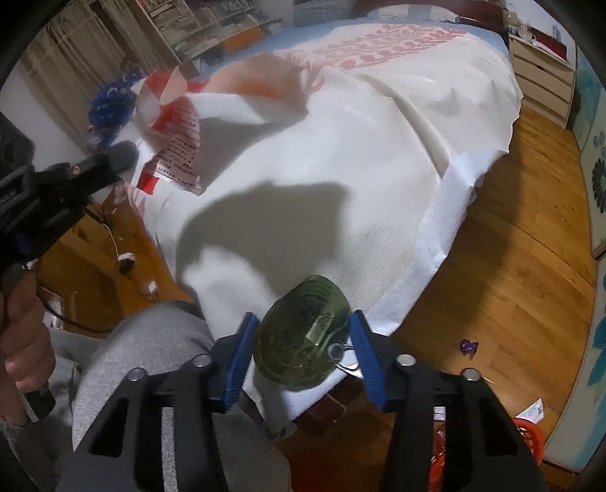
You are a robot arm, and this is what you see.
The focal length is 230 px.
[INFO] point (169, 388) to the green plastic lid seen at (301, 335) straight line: 6.8 centimetres
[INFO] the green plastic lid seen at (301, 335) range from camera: 11.2 centimetres
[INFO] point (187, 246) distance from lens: 15.2 centimetres
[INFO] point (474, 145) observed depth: 12.9 centimetres
